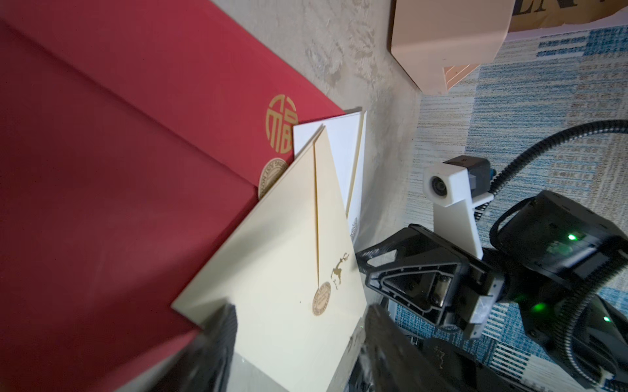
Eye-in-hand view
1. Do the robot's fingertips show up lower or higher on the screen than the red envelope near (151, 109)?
lower
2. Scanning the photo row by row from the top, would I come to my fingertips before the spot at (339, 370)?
yes
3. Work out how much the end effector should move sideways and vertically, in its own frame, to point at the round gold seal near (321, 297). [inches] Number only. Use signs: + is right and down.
[0.6, 2.4]
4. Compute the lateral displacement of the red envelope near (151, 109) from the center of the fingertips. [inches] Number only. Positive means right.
-1.6
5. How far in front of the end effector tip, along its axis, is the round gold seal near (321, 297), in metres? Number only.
0.056
